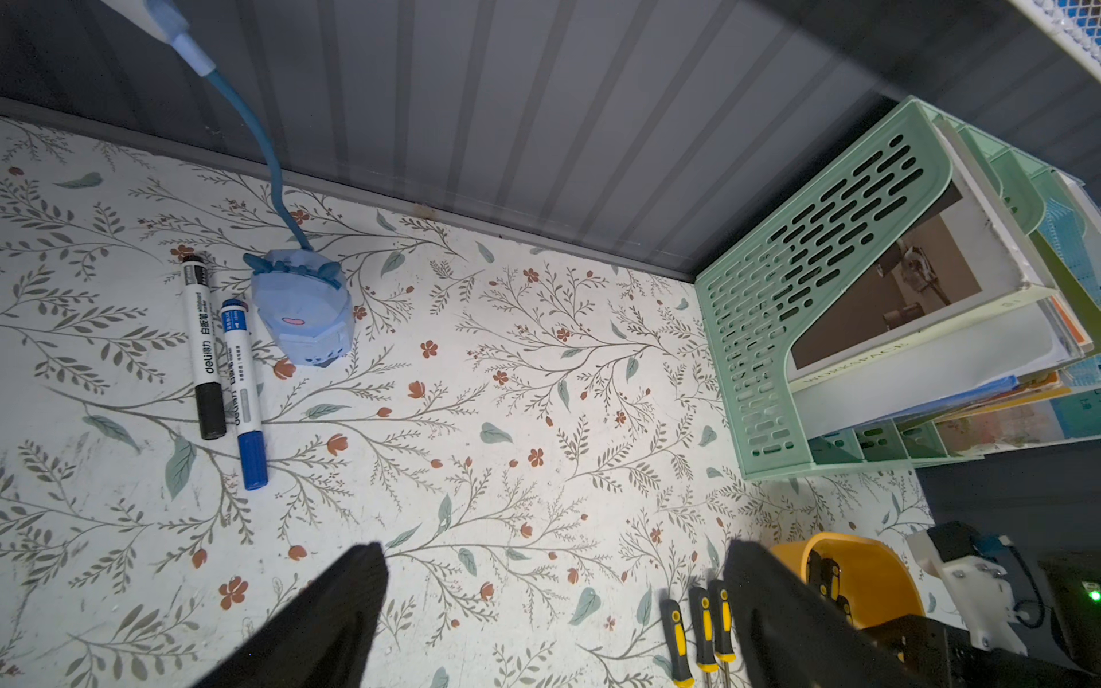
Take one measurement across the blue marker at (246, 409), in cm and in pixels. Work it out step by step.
Actual size ≈ 14.0 cm
Edges: (231, 299), (257, 488)
Size in pixels = √((257 − 231)² + (488 − 299)²) = 191 px
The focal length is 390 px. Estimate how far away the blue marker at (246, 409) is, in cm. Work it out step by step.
Distance = focal length × actual size / size in pixels = 390 × 14.0 / 191 = 28.6 cm
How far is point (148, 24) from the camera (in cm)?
15.5
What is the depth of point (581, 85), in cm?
33.2
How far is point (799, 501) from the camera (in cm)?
46.0
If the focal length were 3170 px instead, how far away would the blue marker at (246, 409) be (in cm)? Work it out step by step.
Distance = focal length × actual size / size in pixels = 3170 × 14.0 / 191 = 232.4 cm
